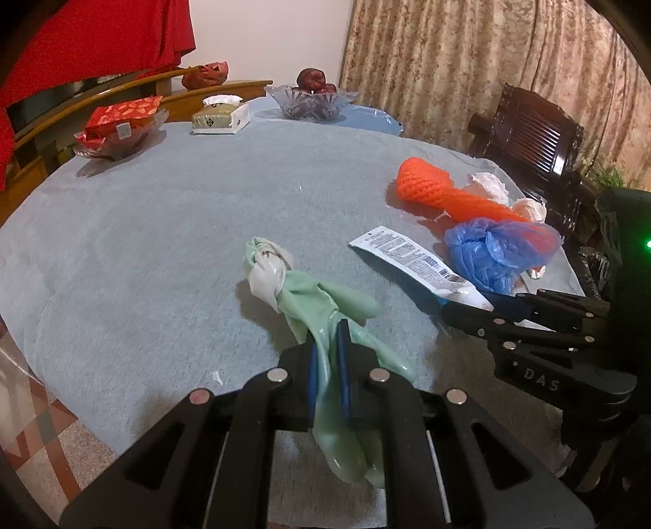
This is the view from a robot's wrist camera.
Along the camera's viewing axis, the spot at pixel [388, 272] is 206 millimetres out.
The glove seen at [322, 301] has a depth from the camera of 133 millimetres.
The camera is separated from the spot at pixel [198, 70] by 857 millimetres.
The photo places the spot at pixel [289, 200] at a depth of 270 millimetres.
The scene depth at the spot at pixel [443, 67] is 1433 millimetres.
